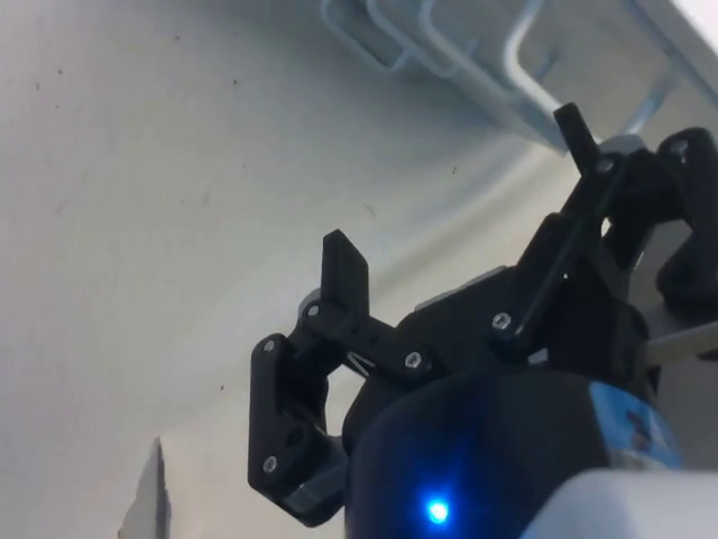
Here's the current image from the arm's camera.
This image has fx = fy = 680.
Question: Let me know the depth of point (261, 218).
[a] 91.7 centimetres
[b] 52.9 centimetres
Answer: b

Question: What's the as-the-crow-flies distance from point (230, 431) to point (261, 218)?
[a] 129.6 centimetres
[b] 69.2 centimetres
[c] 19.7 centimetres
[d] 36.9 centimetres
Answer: c

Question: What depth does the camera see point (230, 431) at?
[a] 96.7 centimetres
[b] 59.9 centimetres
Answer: b

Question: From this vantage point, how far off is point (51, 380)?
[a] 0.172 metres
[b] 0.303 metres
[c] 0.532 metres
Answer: c

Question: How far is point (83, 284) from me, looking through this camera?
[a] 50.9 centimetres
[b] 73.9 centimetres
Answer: a

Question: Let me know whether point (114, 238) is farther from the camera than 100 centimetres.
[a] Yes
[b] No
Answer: b

